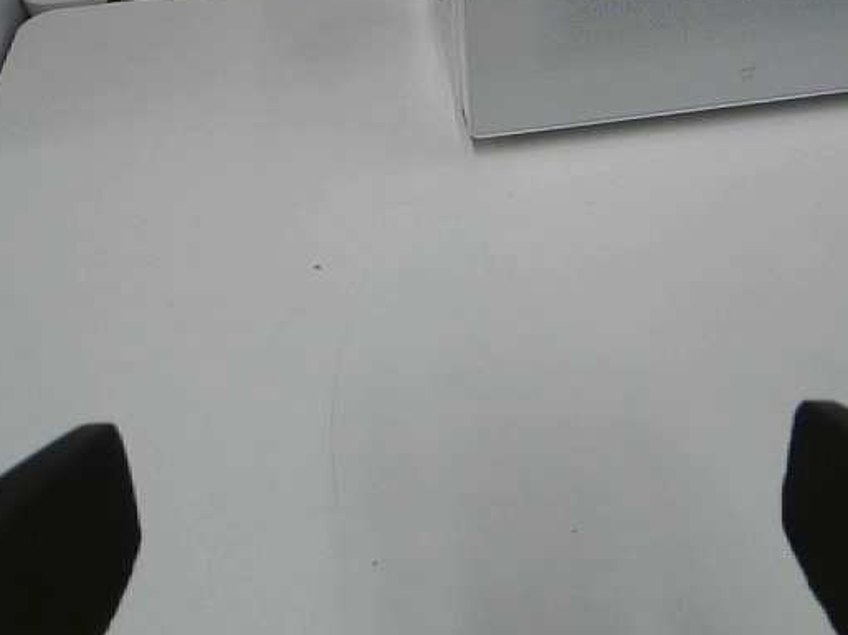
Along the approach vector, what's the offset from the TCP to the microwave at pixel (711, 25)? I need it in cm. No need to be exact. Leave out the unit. 39
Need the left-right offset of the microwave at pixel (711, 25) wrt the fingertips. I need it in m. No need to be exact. right: 0.15
